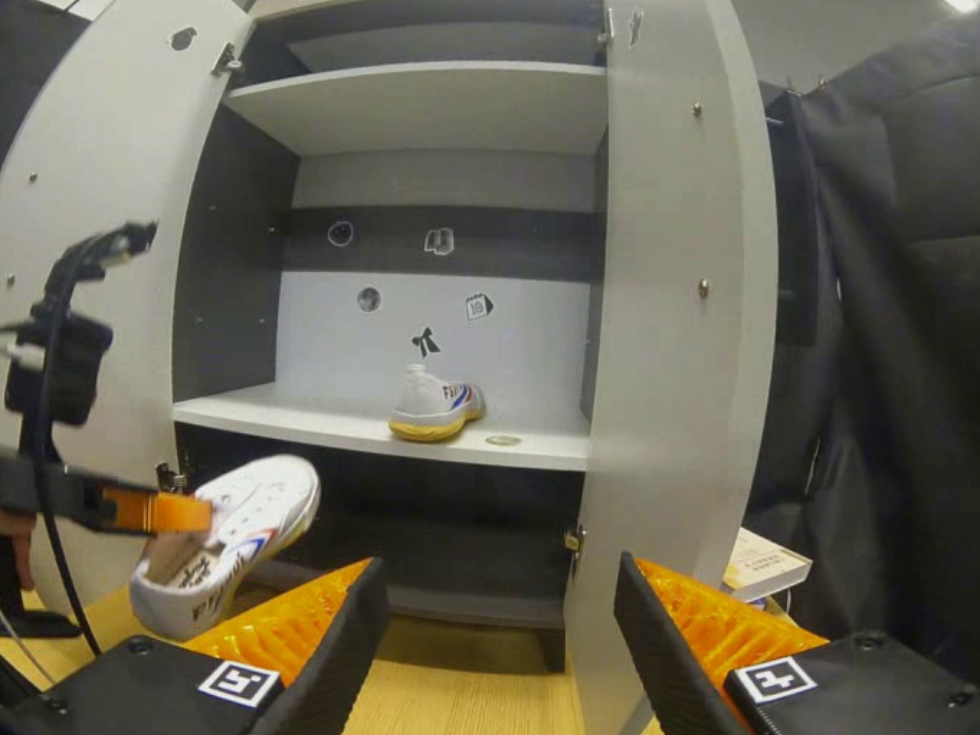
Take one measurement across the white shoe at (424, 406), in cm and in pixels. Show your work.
Actual size ≈ 6.9 cm
Opposite edges: (398, 396), (465, 422)
Apparent size = √((465 − 398)² + (422 − 396)²) = 72 px
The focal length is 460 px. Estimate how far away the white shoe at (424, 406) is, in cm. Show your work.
Distance = focal length × actual size ÷ apparent size = 460 × 6.9 ÷ 72 = 44.1 cm
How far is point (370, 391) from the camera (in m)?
0.679
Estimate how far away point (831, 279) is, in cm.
82.8
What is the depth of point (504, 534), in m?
0.606
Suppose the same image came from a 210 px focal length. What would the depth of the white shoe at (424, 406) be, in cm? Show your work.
Distance = focal length × actual size ÷ apparent size = 210 × 6.9 ÷ 72 = 20.1 cm
